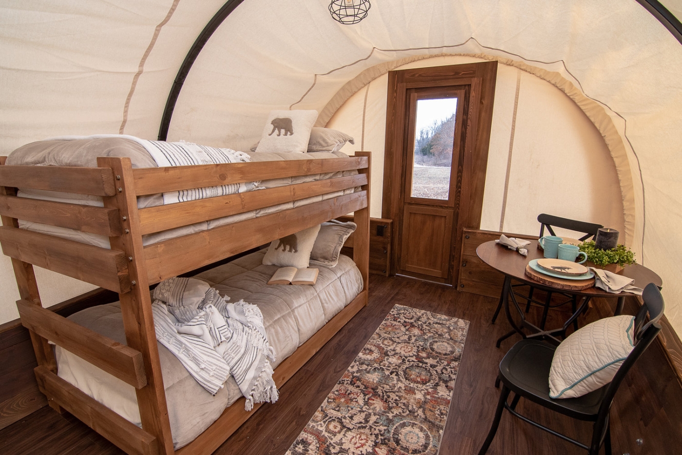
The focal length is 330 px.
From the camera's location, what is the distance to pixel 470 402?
1931 mm

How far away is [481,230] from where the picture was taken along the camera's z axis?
3.27 m

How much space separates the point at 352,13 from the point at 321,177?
120 cm

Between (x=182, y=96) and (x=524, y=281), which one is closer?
(x=524, y=281)

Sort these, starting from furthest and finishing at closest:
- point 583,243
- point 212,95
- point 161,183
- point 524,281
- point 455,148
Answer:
point 455,148 > point 212,95 > point 583,243 > point 524,281 > point 161,183

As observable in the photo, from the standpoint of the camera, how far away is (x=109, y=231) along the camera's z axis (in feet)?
3.70

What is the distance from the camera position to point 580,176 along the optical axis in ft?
9.44

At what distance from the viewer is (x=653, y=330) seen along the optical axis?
1.04 meters

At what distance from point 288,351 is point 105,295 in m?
1.26

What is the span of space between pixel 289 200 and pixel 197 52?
128cm

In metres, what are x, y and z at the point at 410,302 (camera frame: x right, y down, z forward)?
(0.67, 0.72, 3.19)

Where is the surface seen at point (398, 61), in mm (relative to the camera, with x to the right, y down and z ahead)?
(583, -1678, 3365)

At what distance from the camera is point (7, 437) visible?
169cm

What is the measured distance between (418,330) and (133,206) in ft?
7.36

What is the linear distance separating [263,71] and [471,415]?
9.21 feet

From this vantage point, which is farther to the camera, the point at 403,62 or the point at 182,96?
the point at 403,62

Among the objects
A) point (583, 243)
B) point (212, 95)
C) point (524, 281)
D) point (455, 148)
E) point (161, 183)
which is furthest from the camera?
point (455, 148)

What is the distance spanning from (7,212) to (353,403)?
1956 millimetres

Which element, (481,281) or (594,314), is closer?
(594,314)

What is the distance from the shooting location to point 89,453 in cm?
159

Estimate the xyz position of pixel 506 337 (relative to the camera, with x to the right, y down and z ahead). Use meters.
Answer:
(1.20, 0.80, 2.43)

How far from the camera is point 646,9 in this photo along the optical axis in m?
1.55

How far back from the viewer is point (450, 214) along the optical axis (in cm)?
342
